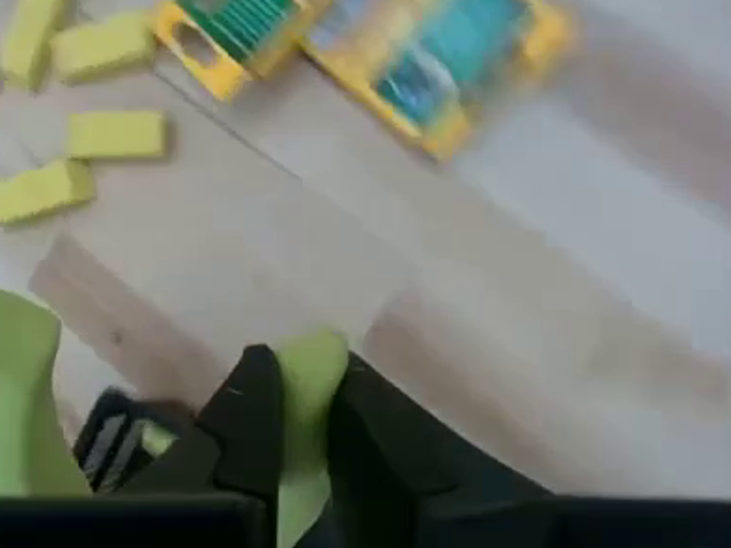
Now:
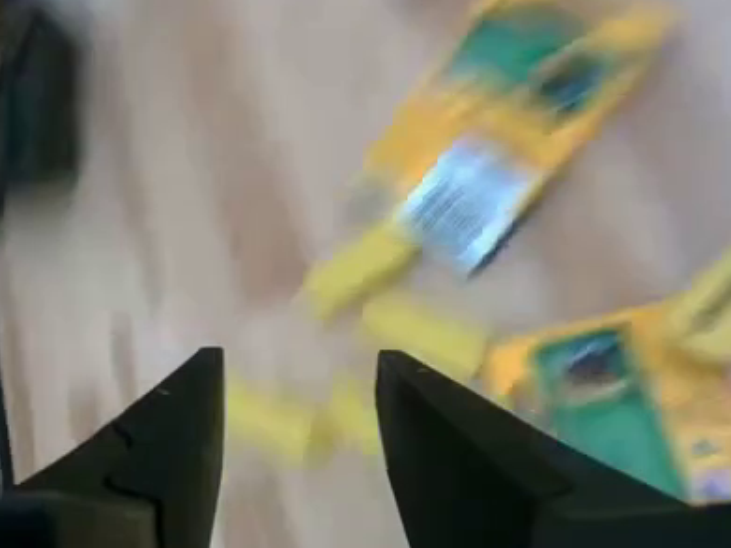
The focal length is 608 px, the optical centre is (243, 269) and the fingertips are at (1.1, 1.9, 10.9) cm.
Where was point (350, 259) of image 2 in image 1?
[22, 19]
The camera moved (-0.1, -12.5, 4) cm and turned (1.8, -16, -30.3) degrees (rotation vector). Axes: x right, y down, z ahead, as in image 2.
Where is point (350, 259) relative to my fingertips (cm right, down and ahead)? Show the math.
Match in image 1: (22, 19)
Lens distortion: small
Without the rotation = (22, 19) rotated by (-1.8, 16, 30.3) degrees = (337, 16)
Disparity in y = 16 - 259 = -243 px
Pixels from centre = 16 - 269 = -253 px
Depth = (focal length * move down - pixels from centre * move ahead) / disparity = (608 * (-12.5) - (-253) * 4) / (-243) = (-7600 - (-1012)) / (-243) = -6588 / (-243) = 27.1 cm
Right of the camera = (x - centre x) * depth / focal length = (350 - 243) * 27.1 / 608 = 4.8 cm
Down from the camera = (y - centre y) * depth / focal length = (259 - 269) * 27.1 / 608 = -0.4 cm
From the fingertips = (right, down, depth) - fingertips = (4.8, -0.4, 27.1) - (1.1, 1.9, 10.9) = (3.7, -2.3, 16.2) cm
Between the fingers? no
